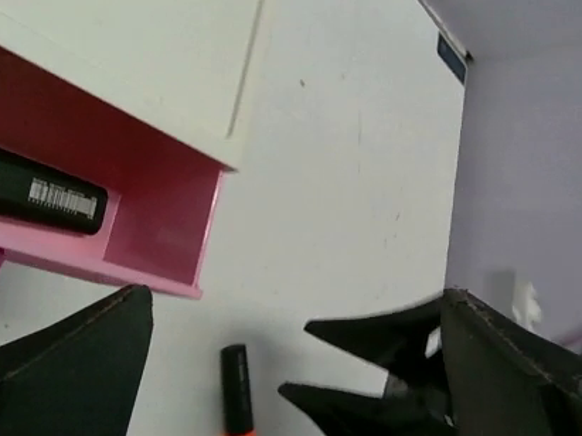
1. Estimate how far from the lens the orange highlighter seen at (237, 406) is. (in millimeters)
~456 millimeters
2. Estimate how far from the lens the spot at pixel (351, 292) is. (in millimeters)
~612 millimeters
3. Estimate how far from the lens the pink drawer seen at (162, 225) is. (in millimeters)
~262 millimeters
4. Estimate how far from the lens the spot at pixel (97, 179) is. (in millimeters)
~278 millimeters
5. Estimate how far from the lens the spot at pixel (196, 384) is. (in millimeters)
~437 millimeters
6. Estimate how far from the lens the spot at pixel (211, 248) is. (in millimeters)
~453 millimeters
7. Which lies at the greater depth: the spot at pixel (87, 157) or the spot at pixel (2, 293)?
the spot at pixel (2, 293)
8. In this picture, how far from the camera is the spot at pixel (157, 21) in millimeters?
~216 millimeters
